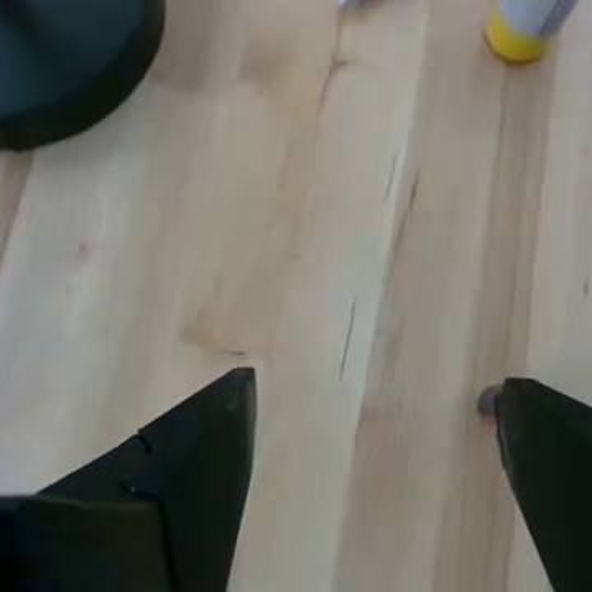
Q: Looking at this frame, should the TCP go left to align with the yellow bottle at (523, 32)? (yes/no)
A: no
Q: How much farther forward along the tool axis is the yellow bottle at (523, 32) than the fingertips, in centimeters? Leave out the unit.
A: 18.8
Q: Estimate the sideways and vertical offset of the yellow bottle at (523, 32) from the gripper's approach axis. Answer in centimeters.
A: right 8.1, up 9.0
